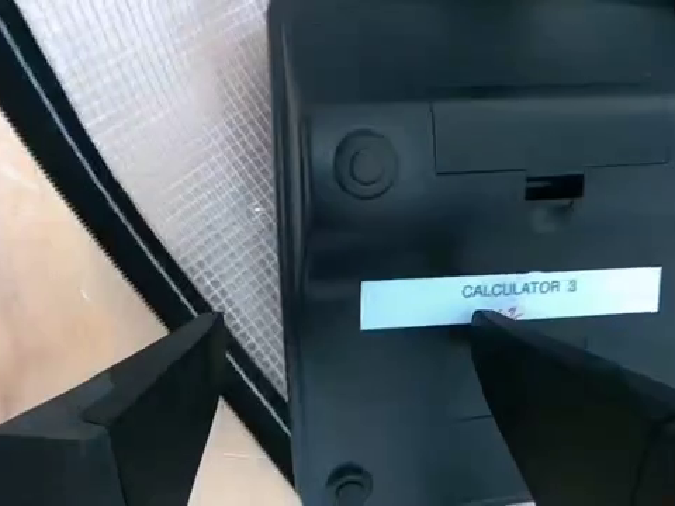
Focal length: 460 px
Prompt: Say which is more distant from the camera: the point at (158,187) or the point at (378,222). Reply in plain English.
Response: Of the point at (158,187) and the point at (378,222), the one farther from the camera is the point at (158,187).

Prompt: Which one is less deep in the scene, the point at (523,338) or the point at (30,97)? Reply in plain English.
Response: For the point at (523,338) versus the point at (30,97), closer to the camera is the point at (523,338).

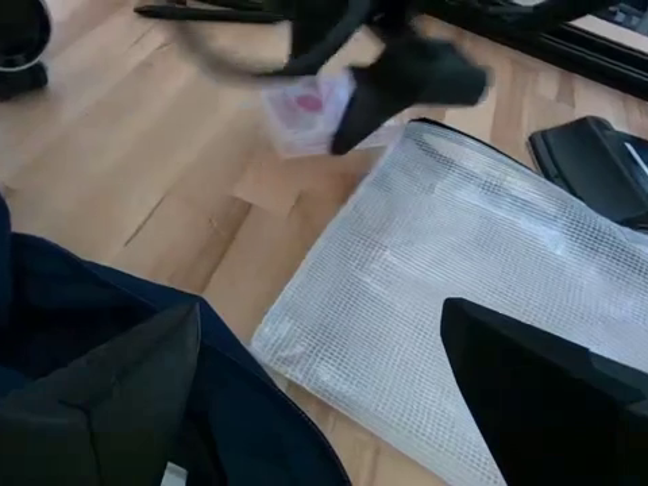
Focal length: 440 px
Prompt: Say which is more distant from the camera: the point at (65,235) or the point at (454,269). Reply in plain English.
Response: Of the point at (65,235) and the point at (454,269), the one farther from the camera is the point at (454,269).

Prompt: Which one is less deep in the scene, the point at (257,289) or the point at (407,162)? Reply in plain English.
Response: For the point at (257,289) versus the point at (407,162), closer to the camera is the point at (257,289).

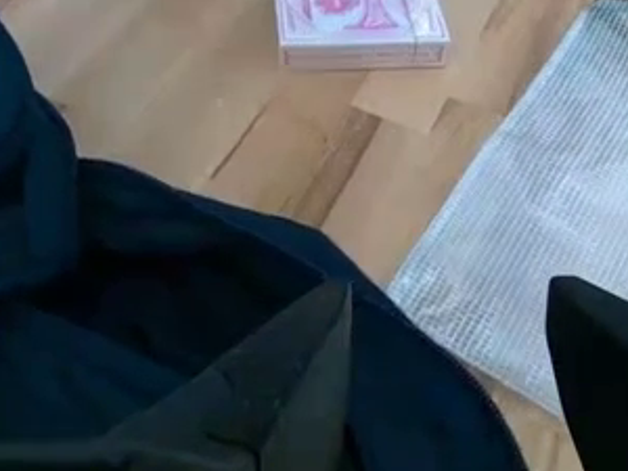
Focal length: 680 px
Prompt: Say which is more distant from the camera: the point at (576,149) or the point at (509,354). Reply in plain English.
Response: Of the point at (576,149) and the point at (509,354), the one farther from the camera is the point at (576,149).

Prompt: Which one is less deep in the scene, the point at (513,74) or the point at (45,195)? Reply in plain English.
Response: For the point at (513,74) versus the point at (45,195), closer to the camera is the point at (45,195).

